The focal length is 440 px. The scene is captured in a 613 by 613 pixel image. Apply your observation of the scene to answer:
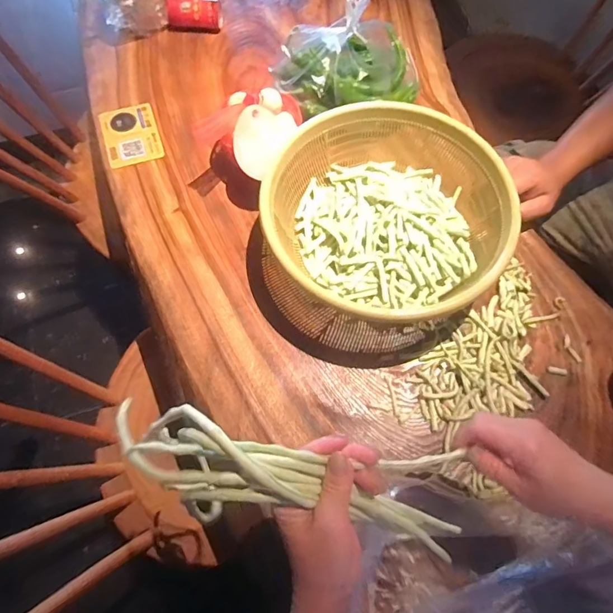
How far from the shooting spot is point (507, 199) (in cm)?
56.3

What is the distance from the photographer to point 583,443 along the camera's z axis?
556 millimetres

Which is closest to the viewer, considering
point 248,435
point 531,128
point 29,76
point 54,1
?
point 248,435

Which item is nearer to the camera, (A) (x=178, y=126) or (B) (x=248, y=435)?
(B) (x=248, y=435)

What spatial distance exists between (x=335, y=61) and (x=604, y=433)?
637 millimetres

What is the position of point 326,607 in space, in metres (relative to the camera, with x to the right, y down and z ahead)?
(0.014, 0.209, 0.306)

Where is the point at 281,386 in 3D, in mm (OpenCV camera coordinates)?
(-34, 107, 588)

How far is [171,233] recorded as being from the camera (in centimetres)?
67.2

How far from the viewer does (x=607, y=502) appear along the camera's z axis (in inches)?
12.96

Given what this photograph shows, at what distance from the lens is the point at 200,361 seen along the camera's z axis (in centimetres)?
59.5

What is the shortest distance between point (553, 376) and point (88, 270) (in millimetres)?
1413

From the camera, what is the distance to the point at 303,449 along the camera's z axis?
1.065ft

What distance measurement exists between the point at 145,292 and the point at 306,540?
44.9 cm

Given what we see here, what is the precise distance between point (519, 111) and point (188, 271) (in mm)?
984

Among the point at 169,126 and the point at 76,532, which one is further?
the point at 76,532

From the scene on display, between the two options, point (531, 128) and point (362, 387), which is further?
point (531, 128)

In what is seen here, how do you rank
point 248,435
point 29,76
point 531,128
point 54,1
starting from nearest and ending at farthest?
point 248,435
point 29,76
point 531,128
point 54,1

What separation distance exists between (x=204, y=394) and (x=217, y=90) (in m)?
0.546

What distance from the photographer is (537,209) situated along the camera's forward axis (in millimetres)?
642

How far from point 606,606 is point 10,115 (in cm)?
125.6

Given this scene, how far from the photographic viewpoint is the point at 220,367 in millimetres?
595

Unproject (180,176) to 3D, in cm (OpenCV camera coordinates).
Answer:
(-20.3, -21.0, 71.1)

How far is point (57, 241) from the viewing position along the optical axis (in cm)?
144.6
